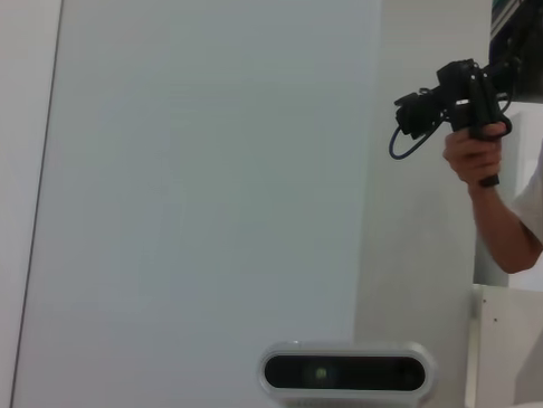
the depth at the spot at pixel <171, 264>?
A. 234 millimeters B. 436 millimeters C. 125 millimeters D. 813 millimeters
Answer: D. 813 millimeters
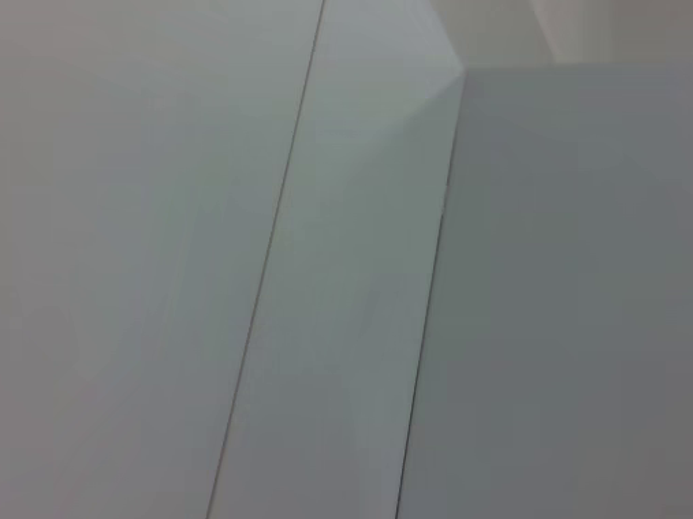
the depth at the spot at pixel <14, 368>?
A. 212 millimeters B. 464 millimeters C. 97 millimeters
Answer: B. 464 millimeters
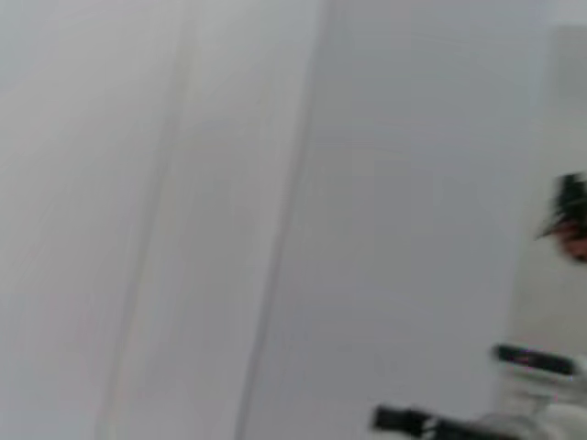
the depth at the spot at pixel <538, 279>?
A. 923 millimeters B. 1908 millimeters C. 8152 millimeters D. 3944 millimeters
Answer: B. 1908 millimeters
